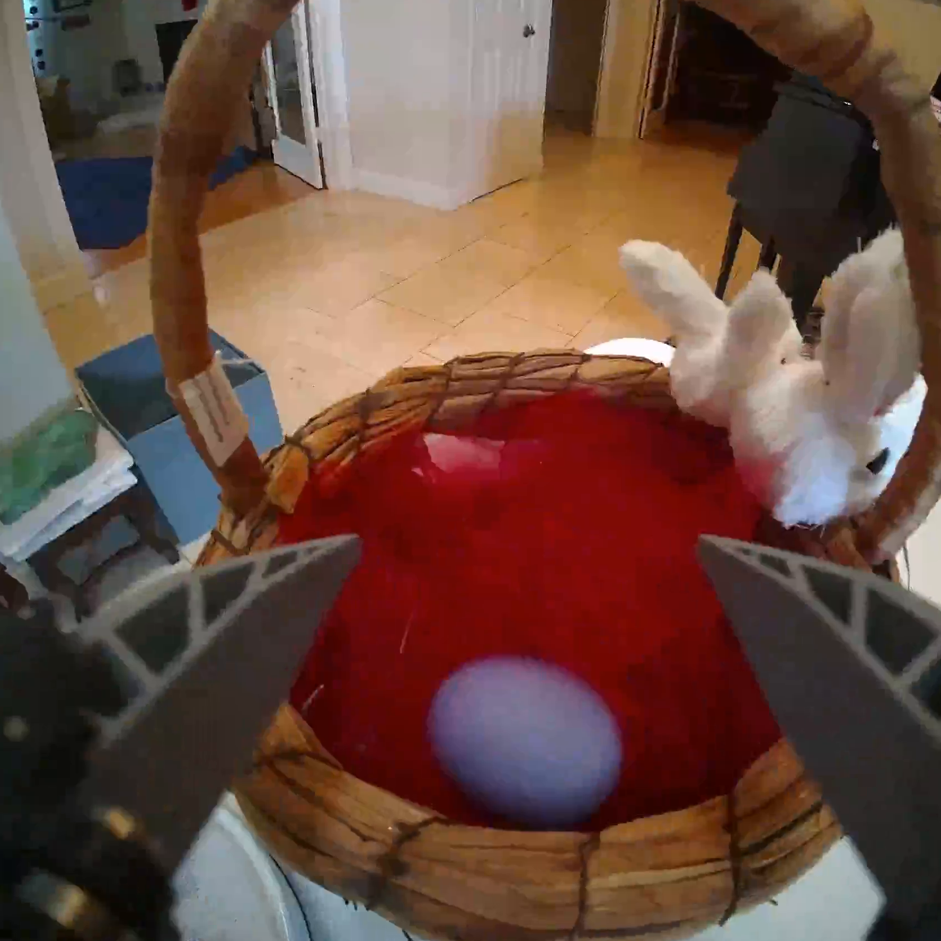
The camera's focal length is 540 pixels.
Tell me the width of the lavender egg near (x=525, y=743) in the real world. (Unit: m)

0.049 meters

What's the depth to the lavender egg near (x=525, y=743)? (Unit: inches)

4.7 inches

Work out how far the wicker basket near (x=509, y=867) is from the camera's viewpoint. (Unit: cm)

10.1 centimeters

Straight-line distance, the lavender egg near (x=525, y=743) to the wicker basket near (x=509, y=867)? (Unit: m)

0.027 meters

